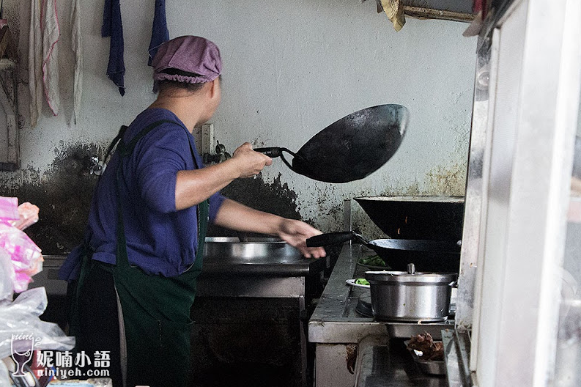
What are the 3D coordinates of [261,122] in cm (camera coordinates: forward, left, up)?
(364, 17, 41)

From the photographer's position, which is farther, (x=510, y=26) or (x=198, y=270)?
(x=198, y=270)

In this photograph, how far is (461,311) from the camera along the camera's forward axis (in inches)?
50.4

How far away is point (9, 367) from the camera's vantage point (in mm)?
815

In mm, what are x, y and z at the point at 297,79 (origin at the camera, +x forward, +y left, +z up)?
(3600, -38, 651)

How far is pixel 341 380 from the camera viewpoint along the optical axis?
68.0 inches

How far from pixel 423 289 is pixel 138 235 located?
3.19 ft

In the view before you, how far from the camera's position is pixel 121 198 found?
2.05 meters

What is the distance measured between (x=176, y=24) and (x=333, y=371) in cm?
252

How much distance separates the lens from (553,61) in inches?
27.1

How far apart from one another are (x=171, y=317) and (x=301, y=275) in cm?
77

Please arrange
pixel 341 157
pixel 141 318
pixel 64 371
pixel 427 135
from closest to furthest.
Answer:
pixel 64 371, pixel 141 318, pixel 341 157, pixel 427 135

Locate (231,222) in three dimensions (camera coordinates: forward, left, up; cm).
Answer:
(246, 23, -11)

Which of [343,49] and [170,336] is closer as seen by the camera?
[170,336]

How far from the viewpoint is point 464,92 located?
3.45 meters

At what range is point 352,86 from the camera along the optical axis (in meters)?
3.56

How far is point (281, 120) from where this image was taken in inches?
143

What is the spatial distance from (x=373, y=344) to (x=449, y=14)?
6.19ft

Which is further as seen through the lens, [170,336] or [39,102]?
[39,102]

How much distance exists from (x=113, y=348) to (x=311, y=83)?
6.55 feet

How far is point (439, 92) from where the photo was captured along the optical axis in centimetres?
348

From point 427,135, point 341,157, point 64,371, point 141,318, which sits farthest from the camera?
point 427,135

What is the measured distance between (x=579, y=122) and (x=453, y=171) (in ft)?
9.54
